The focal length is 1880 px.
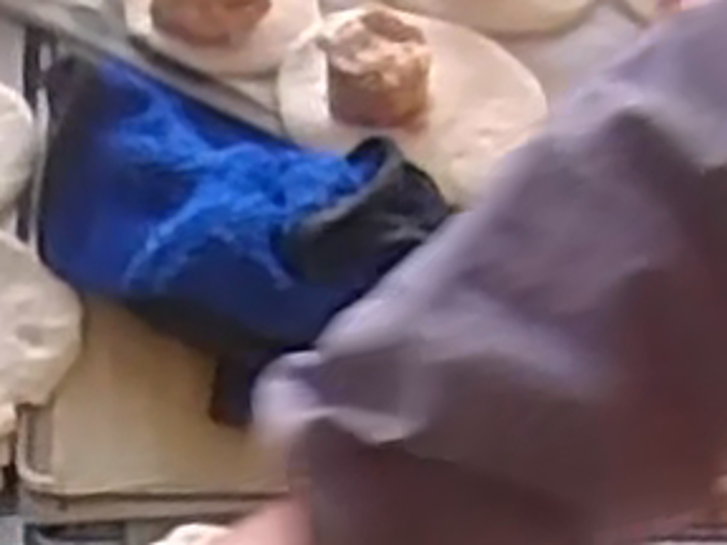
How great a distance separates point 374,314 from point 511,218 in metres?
0.039

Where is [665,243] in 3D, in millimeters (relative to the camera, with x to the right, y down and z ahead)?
(66, -6, 411)

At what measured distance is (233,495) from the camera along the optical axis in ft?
2.114

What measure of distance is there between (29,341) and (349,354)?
26.3cm

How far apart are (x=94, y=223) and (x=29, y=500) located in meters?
0.101

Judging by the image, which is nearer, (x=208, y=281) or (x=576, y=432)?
(x=576, y=432)

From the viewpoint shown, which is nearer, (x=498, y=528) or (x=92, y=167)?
(x=498, y=528)

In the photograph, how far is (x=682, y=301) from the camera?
1.355ft

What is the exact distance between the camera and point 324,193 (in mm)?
643

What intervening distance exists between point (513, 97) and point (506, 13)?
0.048m

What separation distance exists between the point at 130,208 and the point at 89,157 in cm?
3.5

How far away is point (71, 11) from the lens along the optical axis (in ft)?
2.495

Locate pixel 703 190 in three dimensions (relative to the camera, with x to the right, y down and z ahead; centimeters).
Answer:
(7.4, -1.8, 40.9)

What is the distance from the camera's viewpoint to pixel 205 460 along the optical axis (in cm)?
64.9

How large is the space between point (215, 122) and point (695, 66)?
1.013 ft

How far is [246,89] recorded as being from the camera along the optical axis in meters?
0.737

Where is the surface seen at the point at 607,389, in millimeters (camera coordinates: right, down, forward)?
(54, 26, 413)

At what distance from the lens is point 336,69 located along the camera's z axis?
706 mm

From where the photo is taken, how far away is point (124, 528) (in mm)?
642

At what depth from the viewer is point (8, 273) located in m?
0.680
